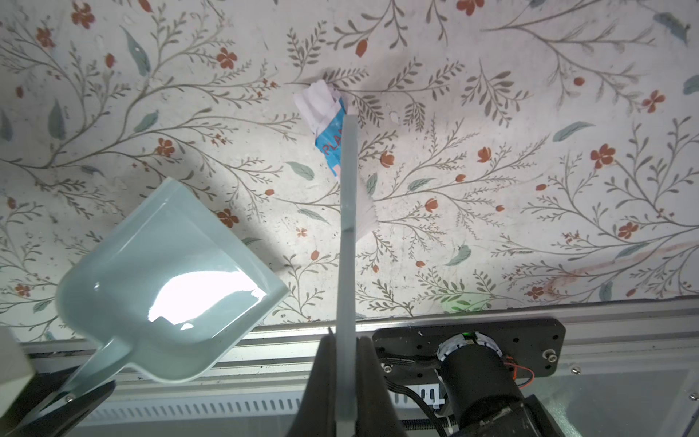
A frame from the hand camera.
farther-by the spot at [238, 327] vs the spot at [429, 48] ... 5.1 centimetres
viewer distance to the metal rail @ [492, 314] ... 25.8 centimetres
distance the metal rail @ [492, 314] to the spot at [476, 60] ... 22.7 centimetres
the spot at [238, 327] to the spot at [346, 15] dist ... 26.2 centimetres
depth of the spot at [151, 74] ... 19.0 centimetres
